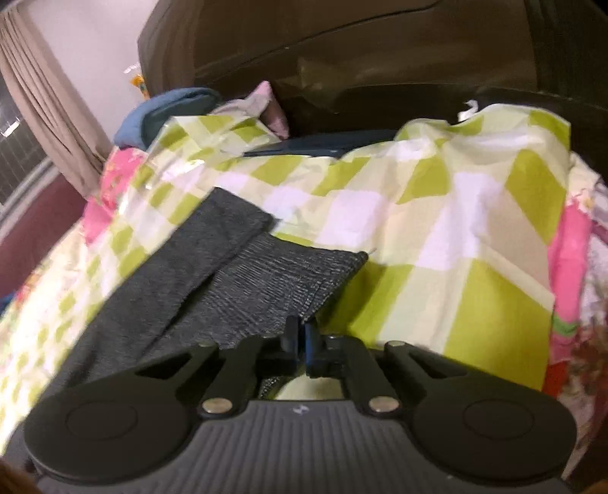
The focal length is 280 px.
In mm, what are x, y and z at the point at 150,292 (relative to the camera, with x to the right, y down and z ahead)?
(-171, 40, 290)

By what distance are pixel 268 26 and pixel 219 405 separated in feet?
1.945

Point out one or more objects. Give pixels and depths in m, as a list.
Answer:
- dark headboard (380, 57): 0.334 m

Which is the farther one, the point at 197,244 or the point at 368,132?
the point at 368,132

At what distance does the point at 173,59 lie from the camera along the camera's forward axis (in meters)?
0.699

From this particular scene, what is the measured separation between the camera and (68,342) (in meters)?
0.336

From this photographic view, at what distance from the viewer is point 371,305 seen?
161 millimetres

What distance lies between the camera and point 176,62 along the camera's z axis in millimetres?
696

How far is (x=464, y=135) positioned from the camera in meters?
0.219

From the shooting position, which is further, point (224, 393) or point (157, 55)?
point (157, 55)

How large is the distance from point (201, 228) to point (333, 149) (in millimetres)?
186

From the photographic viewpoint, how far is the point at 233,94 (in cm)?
62.2

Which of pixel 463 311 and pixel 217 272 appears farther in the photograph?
pixel 217 272

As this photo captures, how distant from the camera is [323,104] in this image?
477mm

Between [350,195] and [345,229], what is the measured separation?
0.140 feet

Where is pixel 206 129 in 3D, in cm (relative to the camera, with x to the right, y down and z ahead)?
(-19.0, -25.9, 50.9)

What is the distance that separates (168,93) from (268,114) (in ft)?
0.864

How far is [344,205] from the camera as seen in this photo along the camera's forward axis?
0.791ft
